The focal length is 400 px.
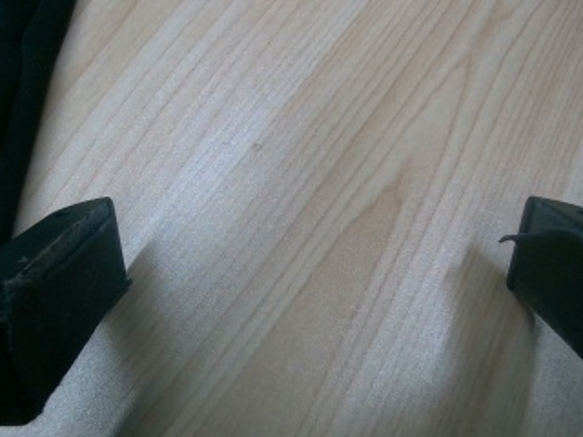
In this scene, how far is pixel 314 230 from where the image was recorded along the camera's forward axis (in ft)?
0.330

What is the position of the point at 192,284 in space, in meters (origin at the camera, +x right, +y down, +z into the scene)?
(-0.024, 0.016, 0.095)

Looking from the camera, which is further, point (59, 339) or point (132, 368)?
point (132, 368)

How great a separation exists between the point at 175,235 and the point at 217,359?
32 mm

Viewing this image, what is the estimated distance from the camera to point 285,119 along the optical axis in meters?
0.114

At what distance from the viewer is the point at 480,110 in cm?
11.6

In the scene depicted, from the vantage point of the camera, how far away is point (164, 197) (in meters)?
0.104

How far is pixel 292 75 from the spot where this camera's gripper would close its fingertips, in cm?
4.7

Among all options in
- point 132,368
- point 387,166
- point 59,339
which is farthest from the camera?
point 387,166

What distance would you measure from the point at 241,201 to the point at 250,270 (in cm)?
1.9

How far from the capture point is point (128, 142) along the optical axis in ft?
0.360

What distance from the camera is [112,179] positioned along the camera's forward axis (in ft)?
0.346

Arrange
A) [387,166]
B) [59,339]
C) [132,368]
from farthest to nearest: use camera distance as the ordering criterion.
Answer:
1. [387,166]
2. [132,368]
3. [59,339]

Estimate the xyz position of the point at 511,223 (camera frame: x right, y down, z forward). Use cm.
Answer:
(5.6, 0.1, 10.2)

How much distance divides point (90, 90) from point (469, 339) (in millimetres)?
124

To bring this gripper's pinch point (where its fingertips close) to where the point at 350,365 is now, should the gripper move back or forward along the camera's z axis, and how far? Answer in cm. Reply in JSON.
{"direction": "back", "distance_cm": 2.3}

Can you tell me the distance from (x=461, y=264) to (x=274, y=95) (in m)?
0.070

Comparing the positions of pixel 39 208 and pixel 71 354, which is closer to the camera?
pixel 71 354

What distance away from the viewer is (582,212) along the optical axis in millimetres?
75

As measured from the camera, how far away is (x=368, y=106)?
11.6cm

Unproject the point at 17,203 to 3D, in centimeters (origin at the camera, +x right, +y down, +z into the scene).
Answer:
(-7.2, -0.4, 10.2)

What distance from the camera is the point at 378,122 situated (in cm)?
11.4

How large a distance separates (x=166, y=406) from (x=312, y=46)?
0.108 metres

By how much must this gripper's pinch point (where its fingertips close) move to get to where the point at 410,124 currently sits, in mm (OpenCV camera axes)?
(25, -29, 2)

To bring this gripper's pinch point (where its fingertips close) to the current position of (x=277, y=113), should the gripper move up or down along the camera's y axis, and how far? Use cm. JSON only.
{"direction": "up", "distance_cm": 3.2}
